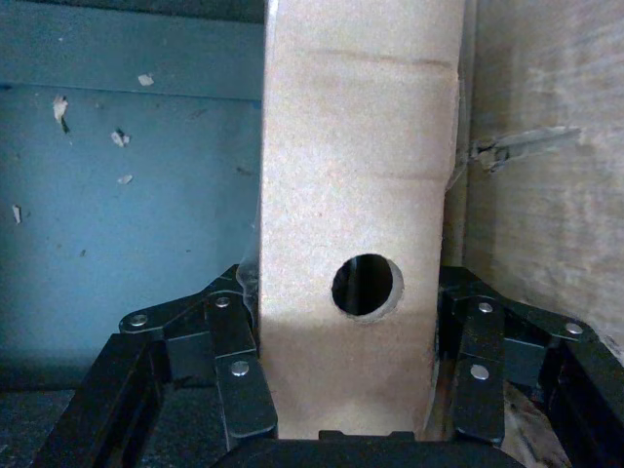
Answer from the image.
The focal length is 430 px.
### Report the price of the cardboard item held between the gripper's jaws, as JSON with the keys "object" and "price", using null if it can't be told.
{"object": "cardboard item held between the gripper's jaws", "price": null}

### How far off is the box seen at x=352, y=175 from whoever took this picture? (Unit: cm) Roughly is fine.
12 centimetres.

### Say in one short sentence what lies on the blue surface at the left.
Small pale scraps of debris are on the blue surface.

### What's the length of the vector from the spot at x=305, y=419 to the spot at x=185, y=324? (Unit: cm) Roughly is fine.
4 centimetres.

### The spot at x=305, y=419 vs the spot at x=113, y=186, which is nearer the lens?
The spot at x=305, y=419.

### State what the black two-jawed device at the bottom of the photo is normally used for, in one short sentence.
It is normally used to grasp and hold objects.

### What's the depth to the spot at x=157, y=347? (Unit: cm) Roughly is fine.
11 centimetres.

